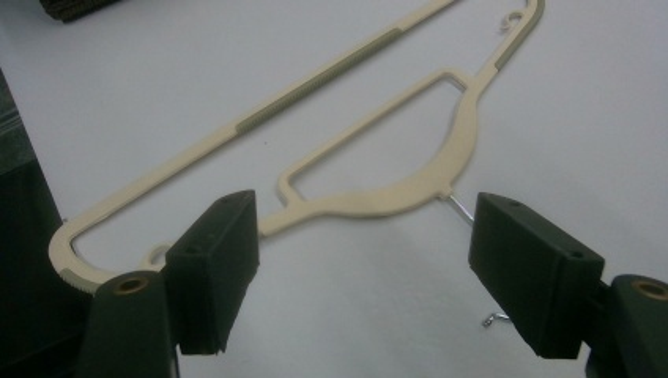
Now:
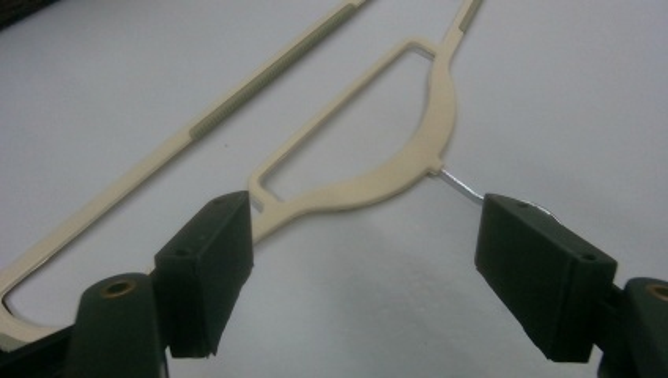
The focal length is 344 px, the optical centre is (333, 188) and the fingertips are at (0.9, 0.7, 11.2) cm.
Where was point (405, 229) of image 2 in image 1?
[408, 243]
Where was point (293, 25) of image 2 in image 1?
[343, 41]
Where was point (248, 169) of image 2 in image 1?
[281, 166]
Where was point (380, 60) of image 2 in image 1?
[415, 85]
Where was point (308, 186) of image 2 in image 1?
[329, 191]
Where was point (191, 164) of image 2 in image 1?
[233, 155]
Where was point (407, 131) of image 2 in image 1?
[426, 155]
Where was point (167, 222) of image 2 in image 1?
[205, 203]
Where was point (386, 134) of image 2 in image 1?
[407, 155]
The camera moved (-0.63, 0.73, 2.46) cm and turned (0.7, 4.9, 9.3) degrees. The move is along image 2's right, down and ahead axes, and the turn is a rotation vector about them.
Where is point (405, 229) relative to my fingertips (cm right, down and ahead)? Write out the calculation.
Match in image 1: (408, 243)
Lens distortion: small
Without the rotation = (408, 243) rotated by (-0.7, -4.9, -9.3) degrees = (386, 236)
Disparity in x = 386 - 405 = -19 px
Pixels from centre = 386 - 333 = 53 px
Depth = (focal length * move right - pixels from centre * move ahead) / disparity = (344 * (-0.63) - 53 * 2.46) / (-19) = (-216.72 - 130.38) / (-19) = -347.1 / (-19) = 18.3 cm
Right of the camera = (x - centre x) * depth / focal length = (405 - 333) * 18.3 / 344 = 3.8 cm
Down from the camera = (y - centre y) * depth / focal length = (229 - 188) * 18.3 / 344 = 2.2 cm
From the fingertips = (right, down, depth) - fingertips = (3.8, 2.2, 18.3) - (0.9, 0.7, 11.2) = (2.9, 1.5, 7.1) cm
Between the fingers? no
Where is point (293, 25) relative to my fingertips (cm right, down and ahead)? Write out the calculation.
Match in image 1: (343, 41)
Lens distortion: small
Without the rotation = (343, 41) rotated by (-0.7, -4.9, -9.3) degrees = (290, 48)
Disparity in y = 48 - 25 = 23 px
Pixels from centre = 48 - 188 = -140 px
Depth = (focal length * move down - pixels from centre * move ahead) / disparity = (344 * 0.73 - (-140) * 2.46) / 23 = (251.12 - (-344.4)) / 23 = 595.52 / 23 = 25.9 cm
Right of the camera = (x - centre x) * depth / focal length = (293 - 333) * 25.9 / 344 = -3.0 cm
Down from the camera = (y - centre y) * depth / focal length = (25 - 188) * 25.9 / 344 = -12.3 cm
From the fingertips = (right, down, depth) - fingertips = (-3.0, -12.3, 25.9) - (0.9, 0.7, 11.2) = (-3.9, -13.0, 14.7) cm
Between the fingers? no
